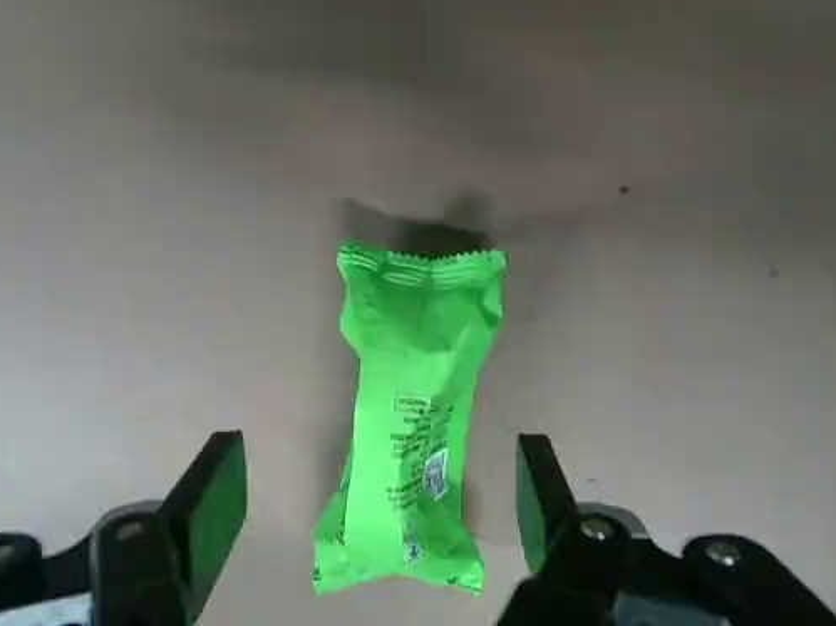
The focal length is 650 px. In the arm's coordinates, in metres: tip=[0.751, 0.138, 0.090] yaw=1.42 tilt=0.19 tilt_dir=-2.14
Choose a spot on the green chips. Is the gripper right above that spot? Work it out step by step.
Green chips: at (409, 417)
Going straight down, the gripper lands at: (408, 413)
Gap right in the picture ≈ 0.000 m
Gap up in the picture ≈ -0.001 m
Picture right, in the arm's axes = (cos(yaw), sin(yaw)) = (cos(1.42), sin(1.42)) = (0.150, 0.989)
Picture up, in the arm's axes = (-sin(yaw), cos(yaw)) = (-0.989, 0.150)
Move = gap right · picture right + gap up · picture up = 0.000 · (0.150, 0.989) + (-0.001) · (-0.989, 0.150) = (0.001, 0.000) m
Target = tip + move = (0.751, 0.138) + (0.001, 0.000) = (0.752, 0.138) m
Length of the move = √(0.001² + 0.000²) = 0.001 m
Lined up (within 0.02 m)? 0.001 < 0.02, so yes
